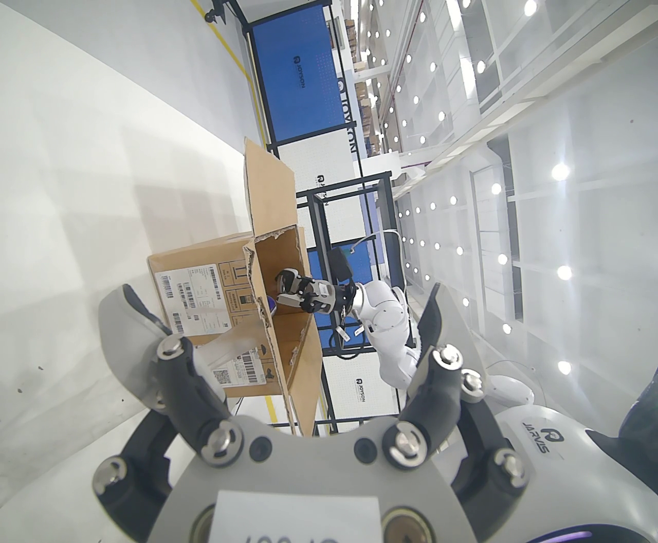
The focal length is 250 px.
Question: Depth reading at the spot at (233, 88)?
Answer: 2.40 metres.

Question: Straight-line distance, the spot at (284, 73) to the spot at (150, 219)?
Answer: 3.59 metres.

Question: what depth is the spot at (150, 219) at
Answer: 0.35 metres.

